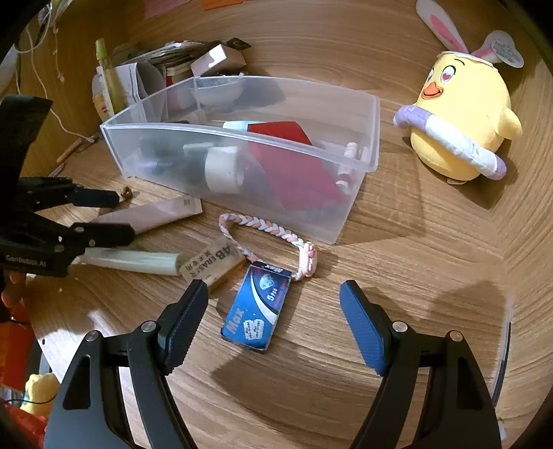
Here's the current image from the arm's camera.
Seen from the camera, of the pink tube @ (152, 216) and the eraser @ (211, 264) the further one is the pink tube.
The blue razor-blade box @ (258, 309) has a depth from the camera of 5 inches.
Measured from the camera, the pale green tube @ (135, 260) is 5 inches away.
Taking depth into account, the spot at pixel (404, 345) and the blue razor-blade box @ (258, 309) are 3 inches apart.
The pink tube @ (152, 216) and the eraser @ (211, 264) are 3 inches apart.
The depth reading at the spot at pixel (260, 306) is 5 inches.
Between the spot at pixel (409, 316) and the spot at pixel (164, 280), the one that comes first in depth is the spot at pixel (409, 316).
